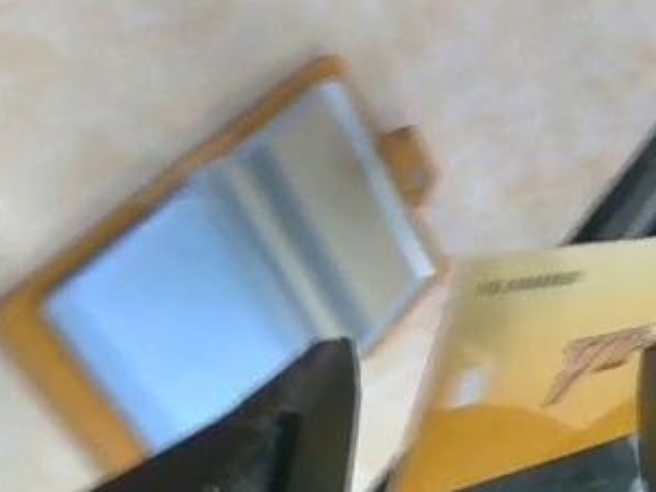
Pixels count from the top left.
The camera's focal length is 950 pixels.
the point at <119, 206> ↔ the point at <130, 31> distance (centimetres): 6
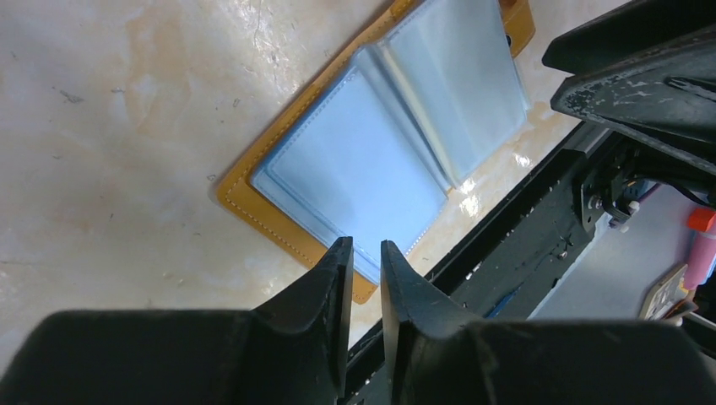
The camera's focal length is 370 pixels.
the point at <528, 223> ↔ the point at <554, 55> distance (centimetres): 16
